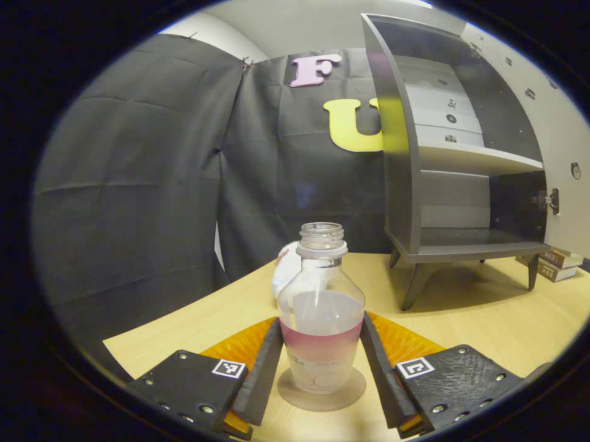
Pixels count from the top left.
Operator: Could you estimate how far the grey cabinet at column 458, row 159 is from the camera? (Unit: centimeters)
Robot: 27.6 centimeters or so.
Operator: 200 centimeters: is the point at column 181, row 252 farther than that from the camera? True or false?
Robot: False.
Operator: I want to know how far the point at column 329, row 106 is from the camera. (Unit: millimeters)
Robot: It's roughly 732 millimeters from the lens.
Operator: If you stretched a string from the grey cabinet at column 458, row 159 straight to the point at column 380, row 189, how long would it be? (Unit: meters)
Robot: Roughly 0.407 meters in a straight line.
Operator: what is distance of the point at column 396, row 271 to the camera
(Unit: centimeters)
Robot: Depth: 49.0 centimeters.
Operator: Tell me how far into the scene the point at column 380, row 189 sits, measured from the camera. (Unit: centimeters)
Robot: 68.3 centimeters or so.
